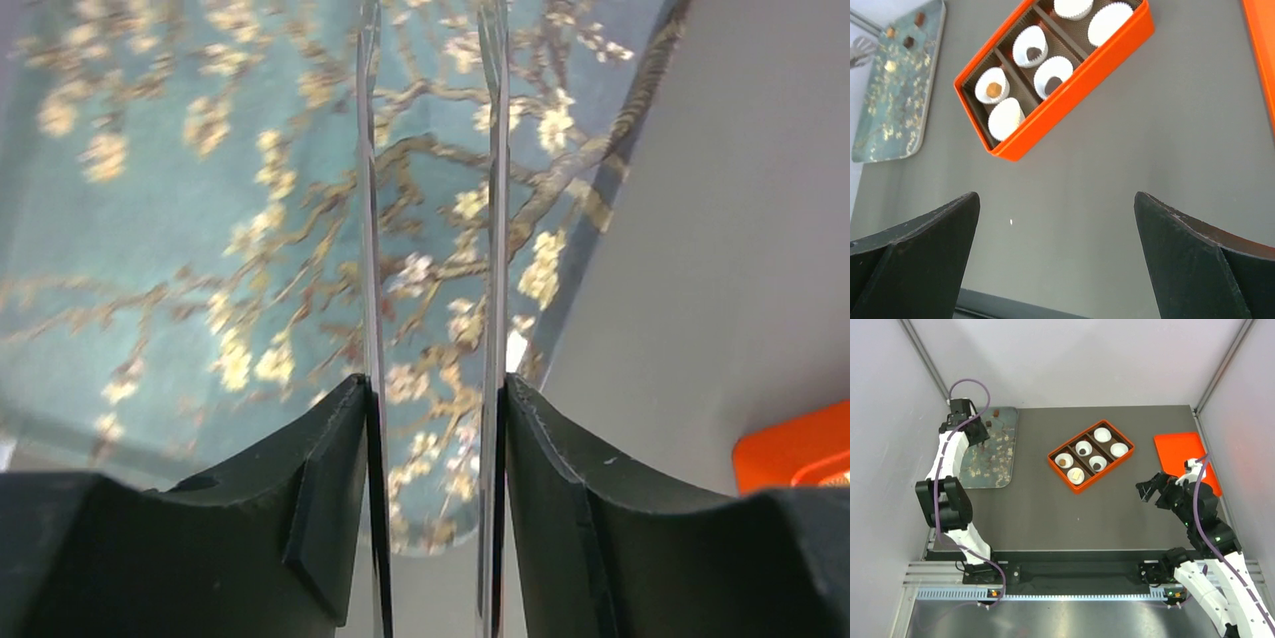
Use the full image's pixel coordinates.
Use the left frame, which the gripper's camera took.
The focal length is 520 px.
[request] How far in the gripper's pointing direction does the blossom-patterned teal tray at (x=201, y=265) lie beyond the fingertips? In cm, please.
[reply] 12.0 centimeters
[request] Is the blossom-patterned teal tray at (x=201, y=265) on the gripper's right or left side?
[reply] left
